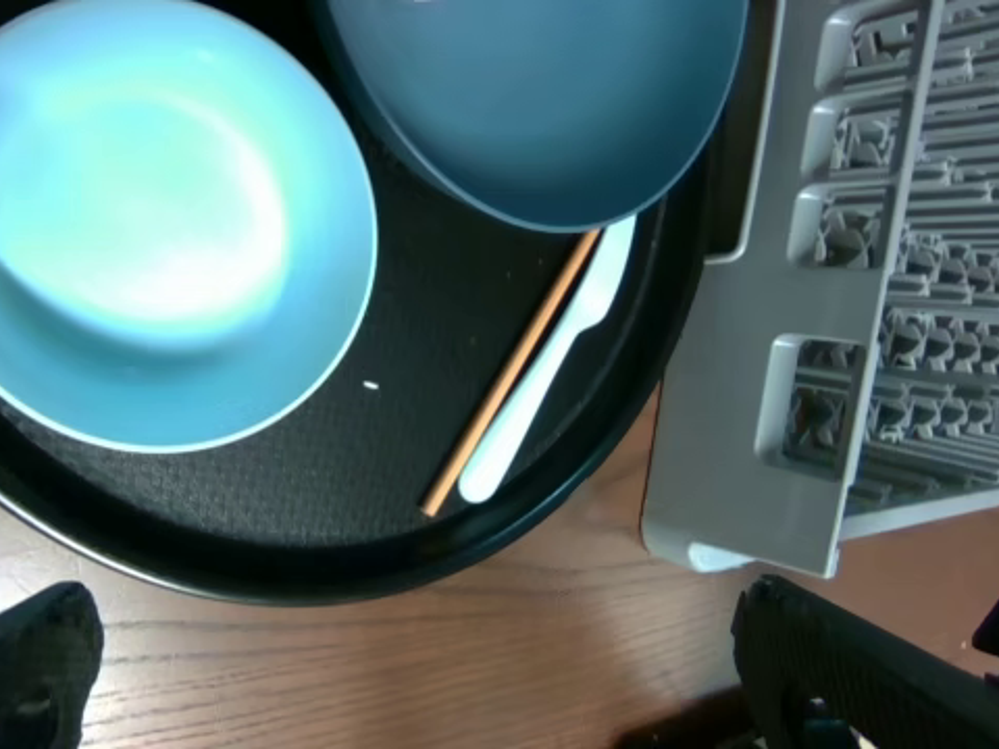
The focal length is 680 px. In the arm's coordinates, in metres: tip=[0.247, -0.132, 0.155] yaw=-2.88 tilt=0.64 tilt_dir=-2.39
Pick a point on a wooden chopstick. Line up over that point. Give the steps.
Wooden chopstick: at (577, 259)
Spot straight below the gripper: (189, 435)
Error right in the image ~ 0.188 m
Error up in the image ~ 0.050 m
Image right, in the arm's axes = (cos(yaw), sin(yaw)) = (cos(-2.88), sin(-2.88)) = (-0.966, -0.259)
Image up, in the arm's axes = (-sin(yaw), cos(yaw)) = (0.259, -0.966)
Move = error right * image right + error up * image up = 0.188 * (-0.966, -0.259) + 0.050 * (0.259, -0.966) = (-0.169, -0.097) m
New position = tip + move = (0.247, -0.132) + (-0.169, -0.097) = (0.078, -0.229) m
Distance to move = sqrt((-0.169)**2 + (-0.097)**2) = 0.195 m
Lined up to begin with (within 0.02 m)? 0.195 >= 0.02, so no
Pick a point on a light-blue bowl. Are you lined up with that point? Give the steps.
Light-blue bowl: at (144, 215)
Spot straight below the gripper: (189, 435)
Error right in the image ~ 0.000 m
Error up in the image ~ 0.062 m
Image right, in the arm's axes = (cos(yaw), sin(yaw)) = (cos(-2.88), sin(-2.88)) = (-0.966, -0.259)
Image up, in the arm's axes = (-sin(yaw), cos(yaw)) = (0.259, -0.966)
Move = error right * image right + error up * image up = 0.000 * (-0.966, -0.259) + 0.062 * (0.259, -0.966) = (0.016, -0.060) m
New position = tip + move = (0.247, -0.132) + (0.016, -0.060) = (0.263, -0.192) m
Distance to move = sqrt(0.016**2 + (-0.060)**2) = 0.062 m
Lined up (within 0.02 m)? 0.062 >= 0.02, so no
